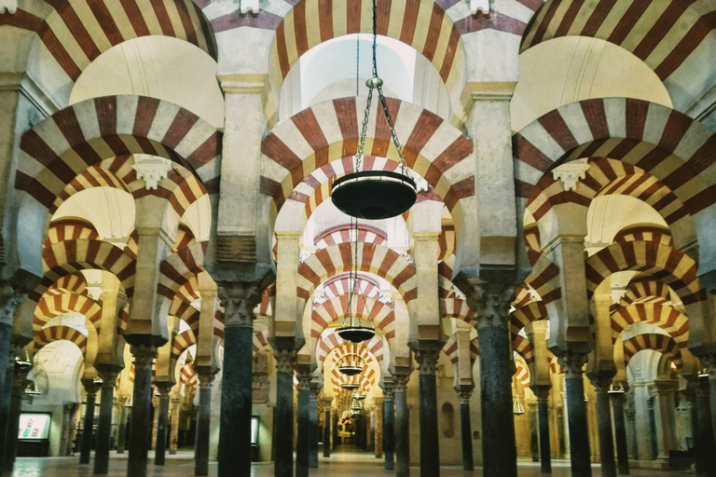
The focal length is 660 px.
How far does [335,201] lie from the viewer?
20.1 ft

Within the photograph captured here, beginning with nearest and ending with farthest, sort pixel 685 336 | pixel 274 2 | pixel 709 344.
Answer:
1. pixel 274 2
2. pixel 709 344
3. pixel 685 336

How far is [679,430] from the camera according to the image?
20.7 metres

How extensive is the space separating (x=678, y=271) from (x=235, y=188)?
7184 millimetres

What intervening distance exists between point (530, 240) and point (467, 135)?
629 cm

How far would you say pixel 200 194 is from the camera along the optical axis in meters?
10.6

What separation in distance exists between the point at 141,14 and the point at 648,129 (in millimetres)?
5623

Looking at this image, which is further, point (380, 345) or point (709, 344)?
point (380, 345)

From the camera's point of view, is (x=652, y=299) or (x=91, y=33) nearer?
(x=91, y=33)

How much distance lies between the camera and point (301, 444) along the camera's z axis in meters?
12.8

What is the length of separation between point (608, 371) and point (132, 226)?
8915 mm

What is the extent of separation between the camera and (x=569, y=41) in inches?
331

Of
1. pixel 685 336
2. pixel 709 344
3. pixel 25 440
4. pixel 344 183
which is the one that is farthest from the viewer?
pixel 25 440

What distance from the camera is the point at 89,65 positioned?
8.38 meters

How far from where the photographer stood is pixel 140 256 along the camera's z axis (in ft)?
32.0

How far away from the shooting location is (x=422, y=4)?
23.6 feet

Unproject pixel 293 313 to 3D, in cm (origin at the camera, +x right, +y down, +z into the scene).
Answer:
(-103, 119, 1057)

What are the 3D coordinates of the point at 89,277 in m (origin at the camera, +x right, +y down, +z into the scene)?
(-5.88, 0.85, 14.59)

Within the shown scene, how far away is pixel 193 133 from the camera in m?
6.71

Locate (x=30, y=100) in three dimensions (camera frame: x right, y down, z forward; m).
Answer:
(-3.38, -1.43, 6.86)

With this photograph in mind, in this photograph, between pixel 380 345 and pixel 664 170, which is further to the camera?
pixel 380 345

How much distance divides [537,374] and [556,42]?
7.88 metres

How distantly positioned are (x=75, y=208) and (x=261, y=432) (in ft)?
32.4
